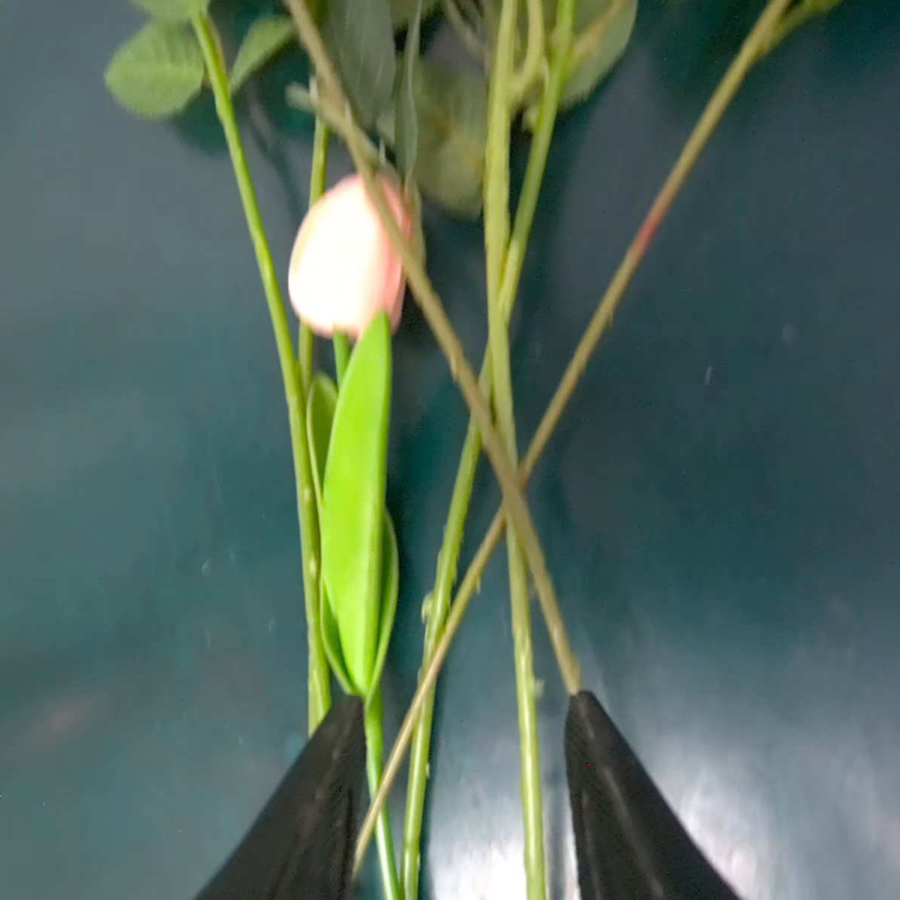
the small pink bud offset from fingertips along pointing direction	8.8 centimetres
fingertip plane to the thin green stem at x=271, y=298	12.1 centimetres
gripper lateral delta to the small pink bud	3.1 centimetres left
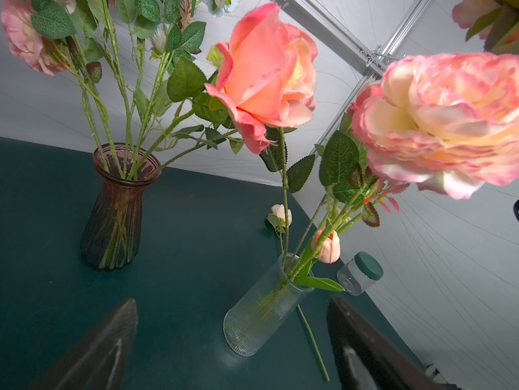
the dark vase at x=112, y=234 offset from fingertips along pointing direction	24.3 centimetres
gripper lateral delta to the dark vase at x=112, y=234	20.8 centimetres left
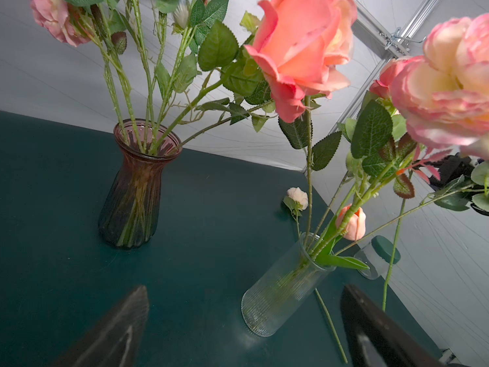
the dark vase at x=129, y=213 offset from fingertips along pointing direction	24.8 centimetres
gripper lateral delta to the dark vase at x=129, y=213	19.6 centimetres left
